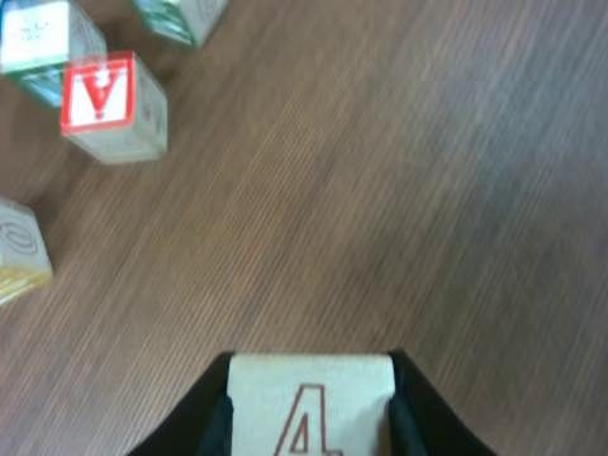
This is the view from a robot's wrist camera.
What's the depth to point <550, 138>?
1) 36.2 cm
2) 3.5 cm
3) 16.7 cm
4) 7.7 cm
3
whether point <189, 47> is farther from the viewer than point <607, 232>
1) No
2) Yes
2
Estimate the distance that separates point <5, 262> and point <550, 138>.
1) 21.8 cm
2) 39.6 cm
1
Could you work out the distance between point <511, 223> and point <607, 232>?
1) 1.7 cm
2) 3.6 cm
2
What's the z-distance of point <511, 223> from the camera?
1) 16.1 cm
2) 39.0 cm
3) 25.0 cm
4) 60.8 cm
1
